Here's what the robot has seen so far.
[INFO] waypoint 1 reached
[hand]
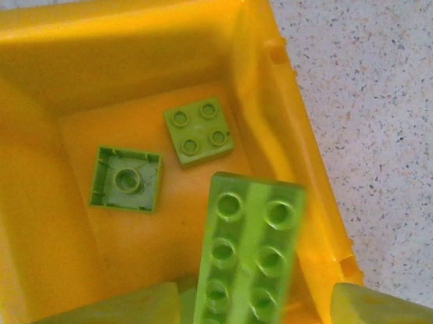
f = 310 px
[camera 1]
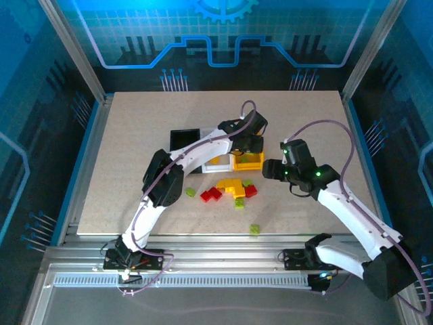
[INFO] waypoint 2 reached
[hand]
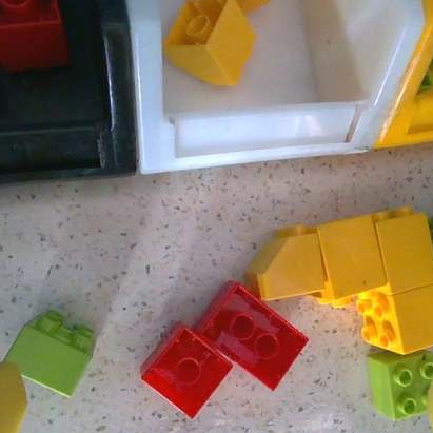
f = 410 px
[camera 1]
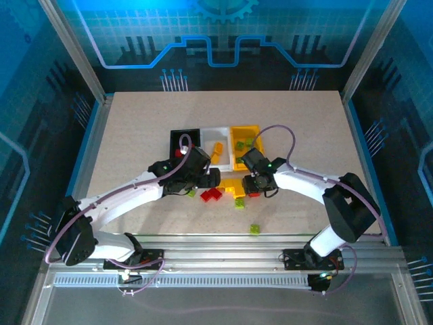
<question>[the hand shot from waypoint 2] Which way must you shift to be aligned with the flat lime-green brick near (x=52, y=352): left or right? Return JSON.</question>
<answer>{"value": "left"}</answer>
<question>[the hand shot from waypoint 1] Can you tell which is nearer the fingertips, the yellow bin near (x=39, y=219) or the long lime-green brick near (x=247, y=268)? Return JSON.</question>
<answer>{"value": "long lime-green brick"}</answer>
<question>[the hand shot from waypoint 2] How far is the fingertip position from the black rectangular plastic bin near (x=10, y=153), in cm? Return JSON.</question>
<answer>{"value_cm": 13.2}</answer>
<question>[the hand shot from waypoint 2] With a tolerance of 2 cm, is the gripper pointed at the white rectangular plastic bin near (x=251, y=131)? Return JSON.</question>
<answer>{"value": false}</answer>
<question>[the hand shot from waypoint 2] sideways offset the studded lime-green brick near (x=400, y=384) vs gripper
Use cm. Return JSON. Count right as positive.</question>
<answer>{"right_cm": 9.5}</answer>
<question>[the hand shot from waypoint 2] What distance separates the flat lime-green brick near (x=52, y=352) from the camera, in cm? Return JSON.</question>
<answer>{"value_cm": 17.1}</answer>
